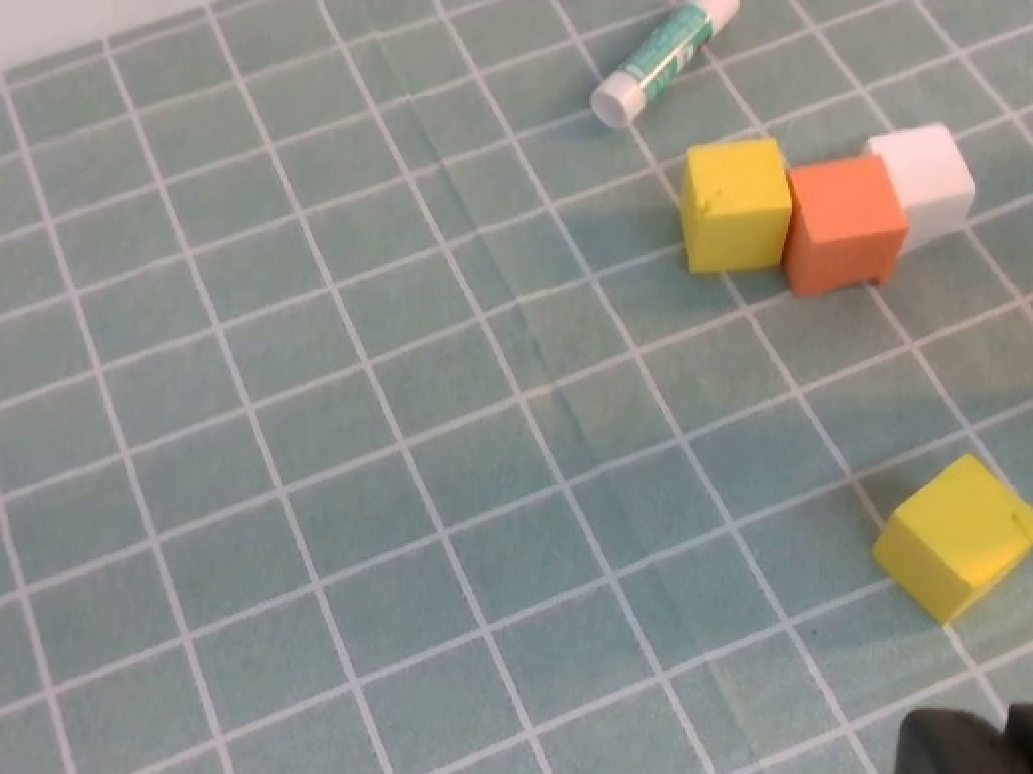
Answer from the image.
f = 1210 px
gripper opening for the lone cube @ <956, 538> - 1.8 inches
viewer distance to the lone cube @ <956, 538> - 15.0 inches
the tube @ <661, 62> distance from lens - 19.6 inches
